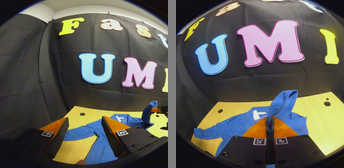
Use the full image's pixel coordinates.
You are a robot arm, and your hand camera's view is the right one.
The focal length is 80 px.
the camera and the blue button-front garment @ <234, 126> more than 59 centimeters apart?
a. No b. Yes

a.

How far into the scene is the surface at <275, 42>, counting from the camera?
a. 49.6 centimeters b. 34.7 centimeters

b.

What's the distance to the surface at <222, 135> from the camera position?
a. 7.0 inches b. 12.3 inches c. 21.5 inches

b.

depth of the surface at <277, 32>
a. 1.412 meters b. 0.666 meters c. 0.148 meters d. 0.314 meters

d.

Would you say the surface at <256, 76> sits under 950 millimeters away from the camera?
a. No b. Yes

b.

